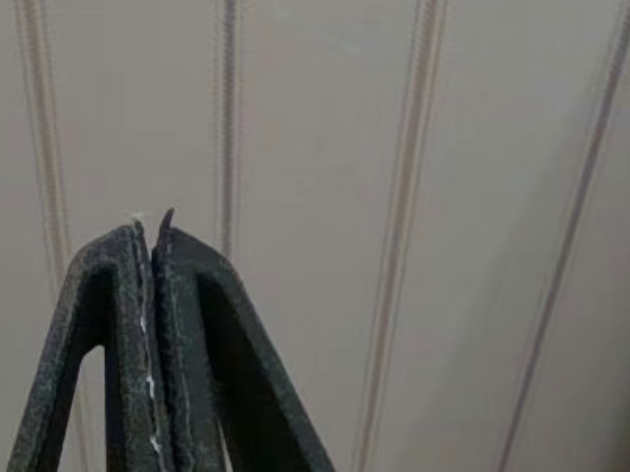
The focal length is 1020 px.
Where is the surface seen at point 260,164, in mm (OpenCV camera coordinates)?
(-40, -48, 717)

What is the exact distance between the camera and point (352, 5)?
2.161 ft

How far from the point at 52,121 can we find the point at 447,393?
1.341ft

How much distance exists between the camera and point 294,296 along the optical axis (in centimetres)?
79.5

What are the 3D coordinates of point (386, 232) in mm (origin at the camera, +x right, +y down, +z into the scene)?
(47, -2, 769)

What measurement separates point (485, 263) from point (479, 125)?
0.121 m

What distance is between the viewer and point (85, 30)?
635 mm

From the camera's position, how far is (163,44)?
2.134ft

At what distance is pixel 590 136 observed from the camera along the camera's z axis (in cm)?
74.3

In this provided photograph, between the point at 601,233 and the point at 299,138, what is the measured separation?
9.29 inches

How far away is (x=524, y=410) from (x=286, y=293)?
0.805 ft

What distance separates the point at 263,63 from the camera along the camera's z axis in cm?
67.1

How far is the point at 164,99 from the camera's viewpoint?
2.210 feet

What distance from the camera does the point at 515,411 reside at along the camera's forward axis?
90.3 cm

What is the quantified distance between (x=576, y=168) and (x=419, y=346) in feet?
0.602

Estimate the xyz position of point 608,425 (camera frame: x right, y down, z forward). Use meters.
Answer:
(0.238, 0.162, 0.928)

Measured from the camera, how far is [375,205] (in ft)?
2.474
